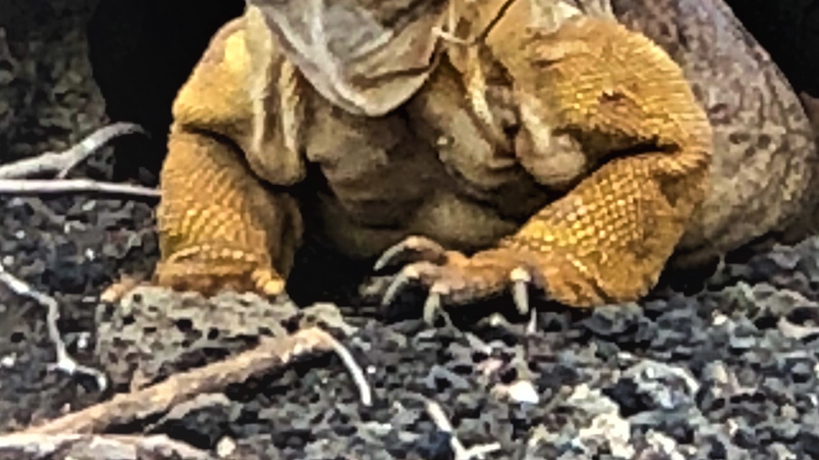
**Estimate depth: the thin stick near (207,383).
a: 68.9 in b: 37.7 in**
b

